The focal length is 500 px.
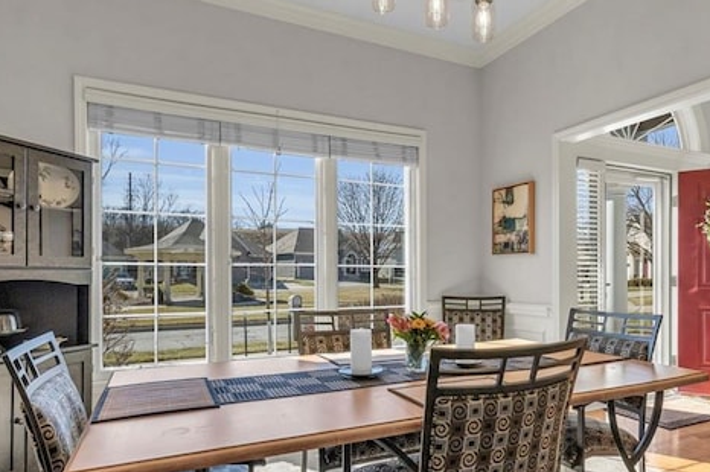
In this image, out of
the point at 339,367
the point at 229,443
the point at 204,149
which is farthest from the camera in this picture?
the point at 204,149

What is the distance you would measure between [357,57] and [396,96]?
45 centimetres

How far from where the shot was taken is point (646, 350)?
221 cm

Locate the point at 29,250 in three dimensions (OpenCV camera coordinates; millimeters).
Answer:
(-1731, 85, 2829)

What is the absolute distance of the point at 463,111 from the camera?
4.57 metres

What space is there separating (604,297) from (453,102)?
222 cm

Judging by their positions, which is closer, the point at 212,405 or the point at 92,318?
the point at 212,405

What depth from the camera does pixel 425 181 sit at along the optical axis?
436 cm

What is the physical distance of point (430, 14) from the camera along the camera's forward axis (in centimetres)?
219

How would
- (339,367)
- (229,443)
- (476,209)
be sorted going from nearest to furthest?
(229,443), (339,367), (476,209)

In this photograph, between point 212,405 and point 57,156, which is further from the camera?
point 57,156

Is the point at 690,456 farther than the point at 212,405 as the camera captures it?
Yes

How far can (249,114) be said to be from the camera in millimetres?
3765

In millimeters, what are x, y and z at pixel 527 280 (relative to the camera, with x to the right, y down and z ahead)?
(1433, 372, 4004)

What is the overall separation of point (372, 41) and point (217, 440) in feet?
11.9

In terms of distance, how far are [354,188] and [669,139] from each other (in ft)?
10.6

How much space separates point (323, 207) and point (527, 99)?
1.92 metres

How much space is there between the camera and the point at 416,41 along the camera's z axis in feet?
14.1

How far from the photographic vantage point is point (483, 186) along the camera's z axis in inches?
179

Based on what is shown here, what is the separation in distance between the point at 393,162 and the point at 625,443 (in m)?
2.83

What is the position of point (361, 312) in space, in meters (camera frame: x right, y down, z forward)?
(0.05, 0.46, 2.95)

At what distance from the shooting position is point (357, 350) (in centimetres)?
203

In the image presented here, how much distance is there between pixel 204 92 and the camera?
3.65 m
